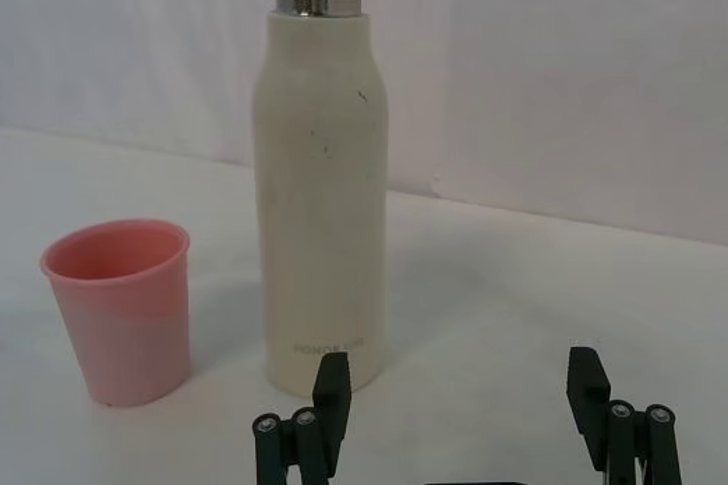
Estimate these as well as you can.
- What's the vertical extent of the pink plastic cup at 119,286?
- approximately 83 mm
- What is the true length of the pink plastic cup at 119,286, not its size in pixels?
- approximately 102 mm
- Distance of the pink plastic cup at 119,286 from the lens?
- approximately 260 mm
